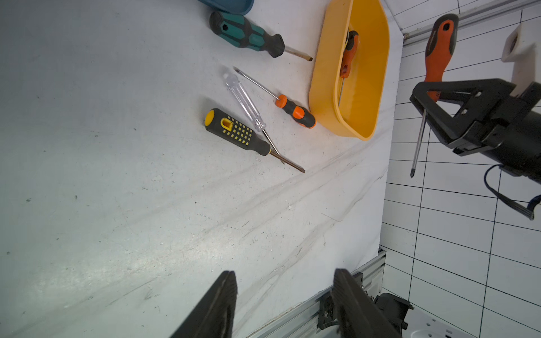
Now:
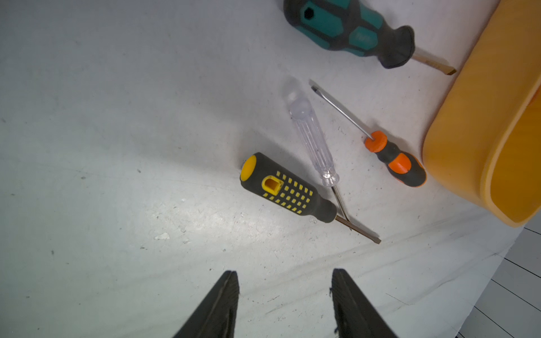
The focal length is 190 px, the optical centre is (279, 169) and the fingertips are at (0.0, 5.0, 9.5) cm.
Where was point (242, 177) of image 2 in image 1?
[206, 123]
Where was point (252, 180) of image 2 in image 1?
[213, 123]
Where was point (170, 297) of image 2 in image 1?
[169, 229]
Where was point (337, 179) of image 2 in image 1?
[265, 125]
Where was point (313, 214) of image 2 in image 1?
[256, 149]
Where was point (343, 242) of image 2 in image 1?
[282, 175]
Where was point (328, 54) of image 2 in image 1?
[239, 51]
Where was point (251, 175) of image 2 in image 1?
[212, 120]
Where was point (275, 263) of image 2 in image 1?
[240, 194]
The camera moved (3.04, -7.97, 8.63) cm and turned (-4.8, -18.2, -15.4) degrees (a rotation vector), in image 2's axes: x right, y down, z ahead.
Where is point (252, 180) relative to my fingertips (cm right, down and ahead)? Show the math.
Same point in image 1: (213, 123)
Lens distortion: small
Corrected for the turn = (213, 123) rotated by (4.8, 18.2, 15.4) degrees = (290, 101)
Disparity in y = 101 - 180 = -79 px
Pixels from centre = 101 - 169 = -68 px
Depth = (focal length · move down - pixels from centre · move ahead) / disparity = (190 · (-7.97) - (-68) · 8.63) / (-79) = (-1514.3 - (-586.84)) / (-79) = -927.46 / (-79) = 11.7 cm
Right of the camera = (x - centre x) · depth / focal length = (252 - 279) · 11.7 / 190 = -1.7 cm
Down from the camera = (y - centre y) · depth / focal length = (180 - 169) · 11.7 / 190 = 0.7 cm
Offset = (right, down, depth) - fingertips = (-1.7, 0.7, 11.7) - (0.0, 5.0, 9.5) = (-1.7, -4.3, 2.2) cm
Is that point where the fingertips would close? no
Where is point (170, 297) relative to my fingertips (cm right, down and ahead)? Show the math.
Same point in image 1: (169, 229)
Lens distortion: small
Corrected for the turn = (169, 229) rotated by (4.8, 18.2, 15.4) degrees = (232, 186)
Disparity in y = 186 - 297 = -111 px
Pixels from centre = 186 - 169 = 17 px
Depth = (focal length · move down - pixels from centre · move ahead) / disparity = (190 · (-7.97) - 17 · 8.63) / (-111) = (-1514.3 - 146.71) / (-111) = -1661.01 / (-111) = 15.0 cm
Right of the camera ≈ -8.7 cm
Down from the camera ≈ 9.4 cm
Offset = (right, down, depth) - fingertips = (-8.7, 9.4, 15.0) - (0.0, 5.0, 9.5) = (-8.7, 4.4, 5.5) cm
Is that point where the fingertips would close? no
